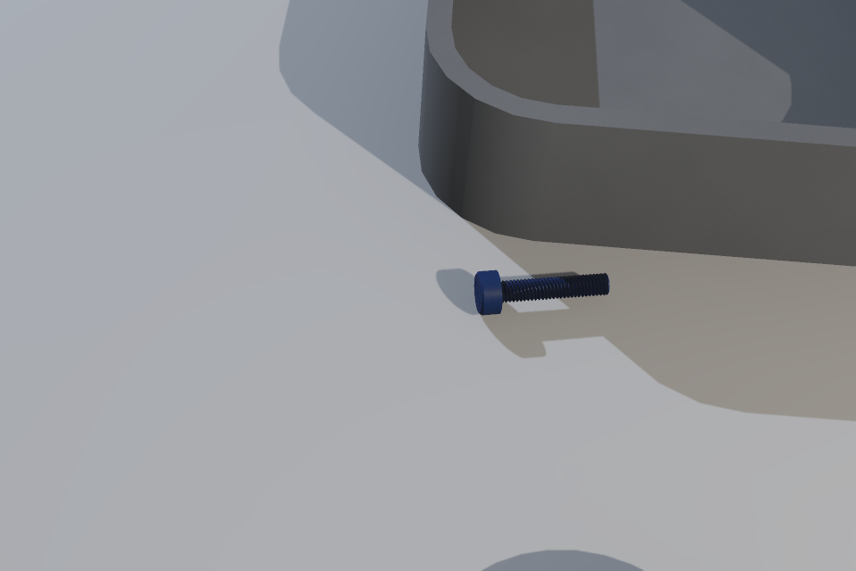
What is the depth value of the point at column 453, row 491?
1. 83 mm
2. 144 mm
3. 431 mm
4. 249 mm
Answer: 4. 249 mm
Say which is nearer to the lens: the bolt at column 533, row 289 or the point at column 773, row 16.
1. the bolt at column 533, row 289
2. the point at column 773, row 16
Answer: 1. the bolt at column 533, row 289
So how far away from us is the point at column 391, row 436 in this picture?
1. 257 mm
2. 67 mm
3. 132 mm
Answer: 1. 257 mm
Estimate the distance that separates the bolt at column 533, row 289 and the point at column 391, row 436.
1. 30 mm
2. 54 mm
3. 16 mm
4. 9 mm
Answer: 2. 54 mm
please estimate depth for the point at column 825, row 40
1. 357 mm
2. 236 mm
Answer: 1. 357 mm
